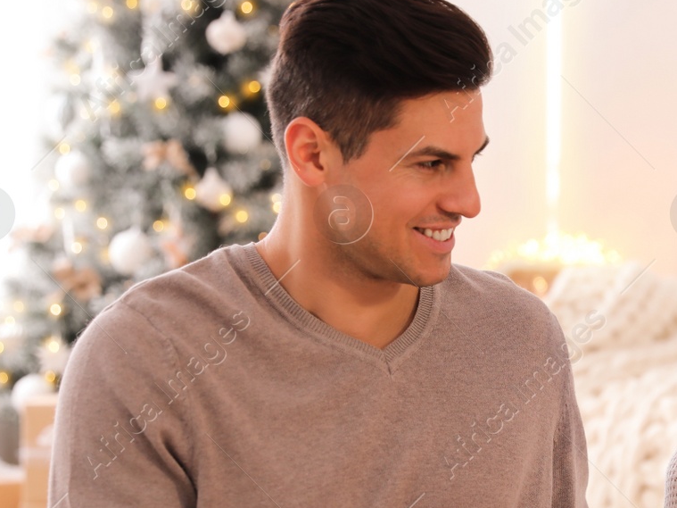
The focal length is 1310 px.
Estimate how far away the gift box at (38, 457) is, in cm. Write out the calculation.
Edge pixels: (40, 395), (28, 501)
Actual size ~ 32.4 cm
Apparent size = sqrt((40 - 28)**2 + (501 - 395)**2) = 107 px
Depth = focal length * actual size / apparent size = 1310 * 32.4 / 107 = 396.7 cm
